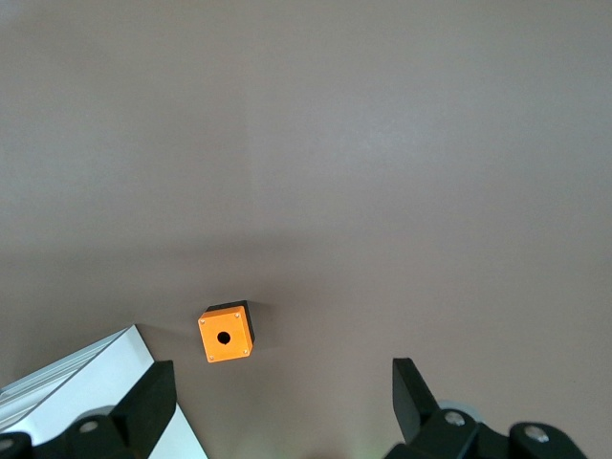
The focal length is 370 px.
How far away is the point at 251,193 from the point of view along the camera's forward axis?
0.64m

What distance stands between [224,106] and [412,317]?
490mm

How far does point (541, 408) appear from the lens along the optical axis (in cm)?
67.9

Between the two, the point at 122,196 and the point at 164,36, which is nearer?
the point at 164,36

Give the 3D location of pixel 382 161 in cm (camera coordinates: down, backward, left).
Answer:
(-11.7, -62.2, -12.5)

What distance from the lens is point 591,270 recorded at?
639 mm

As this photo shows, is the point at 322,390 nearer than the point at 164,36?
No

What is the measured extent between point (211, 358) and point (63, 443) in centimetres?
54.6

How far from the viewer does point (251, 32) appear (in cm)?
59.7

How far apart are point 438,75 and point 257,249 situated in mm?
418

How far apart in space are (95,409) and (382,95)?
2.054ft

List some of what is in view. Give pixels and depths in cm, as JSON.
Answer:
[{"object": "orange box", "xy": [227, 333], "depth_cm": 61.9}, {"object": "cabinet", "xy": [86, 392], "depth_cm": 49.5}]

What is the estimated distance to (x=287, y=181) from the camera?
63.0cm

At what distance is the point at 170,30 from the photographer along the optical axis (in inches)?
23.60

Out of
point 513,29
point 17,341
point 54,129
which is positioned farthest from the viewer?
point 17,341

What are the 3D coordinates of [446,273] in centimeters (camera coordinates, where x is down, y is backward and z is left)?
(7.4, -64.7, -24.1)

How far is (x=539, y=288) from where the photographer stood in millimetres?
646

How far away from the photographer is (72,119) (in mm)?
623
